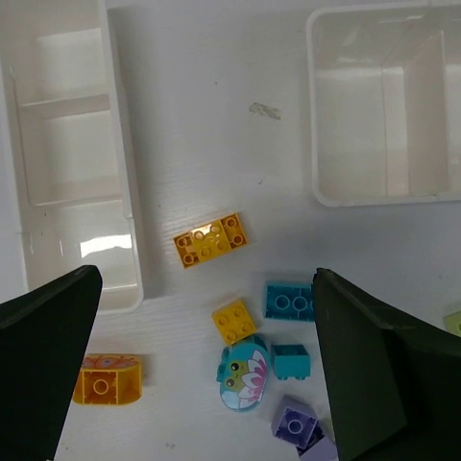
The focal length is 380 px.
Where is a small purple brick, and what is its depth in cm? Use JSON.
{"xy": [295, 420], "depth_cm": 33.9}
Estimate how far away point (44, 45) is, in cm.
35.4
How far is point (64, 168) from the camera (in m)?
0.358
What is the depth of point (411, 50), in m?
0.323
